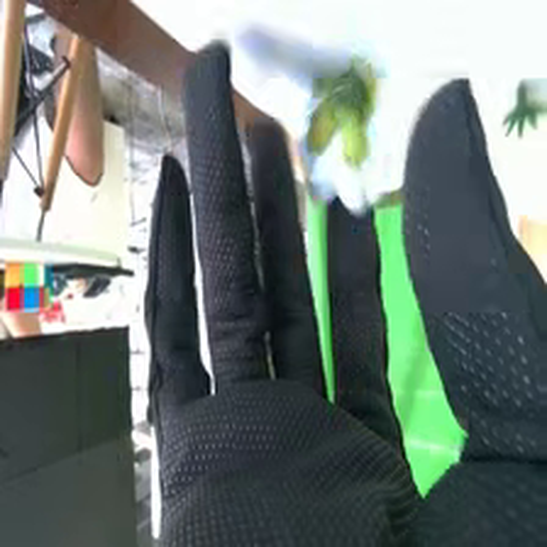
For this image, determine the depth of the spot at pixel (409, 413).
113.0 cm.
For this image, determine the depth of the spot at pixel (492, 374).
6.0 cm.
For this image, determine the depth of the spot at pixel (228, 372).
9.0 cm.
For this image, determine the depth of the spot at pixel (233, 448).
7.2 cm.
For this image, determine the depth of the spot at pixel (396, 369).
116.0 cm.
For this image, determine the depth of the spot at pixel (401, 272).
116.6 cm.
